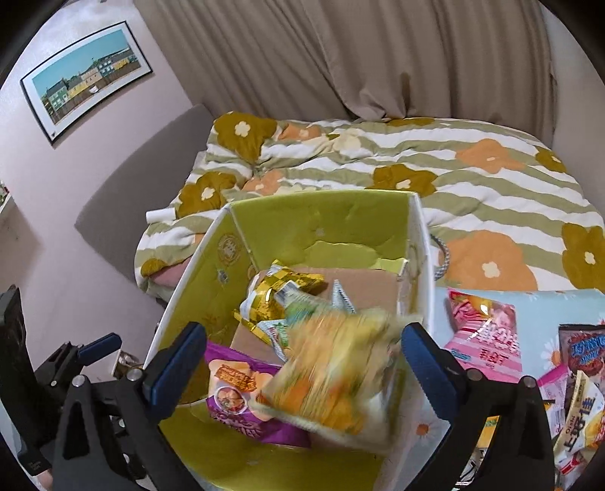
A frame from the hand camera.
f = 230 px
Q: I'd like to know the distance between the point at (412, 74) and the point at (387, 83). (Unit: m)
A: 0.142 m
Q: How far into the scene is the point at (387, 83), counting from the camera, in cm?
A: 80.7 cm
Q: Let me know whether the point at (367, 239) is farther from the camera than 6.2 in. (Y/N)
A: Y
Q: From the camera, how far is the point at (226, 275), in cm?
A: 29.6 cm
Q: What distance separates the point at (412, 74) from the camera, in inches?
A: 27.3 in
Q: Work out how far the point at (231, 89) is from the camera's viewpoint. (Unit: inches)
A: 40.8 in
